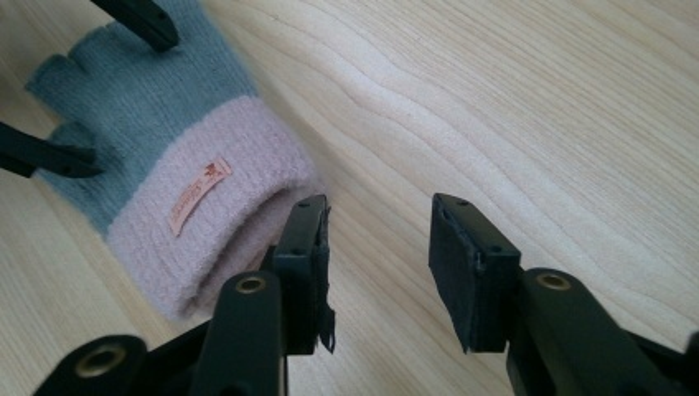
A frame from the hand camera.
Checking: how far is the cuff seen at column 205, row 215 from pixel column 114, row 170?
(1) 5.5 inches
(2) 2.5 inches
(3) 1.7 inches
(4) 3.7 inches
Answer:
(2) 2.5 inches
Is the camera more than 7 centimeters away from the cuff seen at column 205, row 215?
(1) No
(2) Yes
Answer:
(2) Yes
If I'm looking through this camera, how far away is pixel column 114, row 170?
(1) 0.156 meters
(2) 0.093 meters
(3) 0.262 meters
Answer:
(1) 0.156 meters
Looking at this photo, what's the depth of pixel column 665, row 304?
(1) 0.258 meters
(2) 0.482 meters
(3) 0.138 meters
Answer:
(3) 0.138 meters
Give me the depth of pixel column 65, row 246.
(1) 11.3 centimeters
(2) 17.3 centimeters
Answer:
(2) 17.3 centimeters
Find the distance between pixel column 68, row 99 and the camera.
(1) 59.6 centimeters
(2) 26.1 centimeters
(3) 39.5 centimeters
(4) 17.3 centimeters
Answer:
(4) 17.3 centimeters
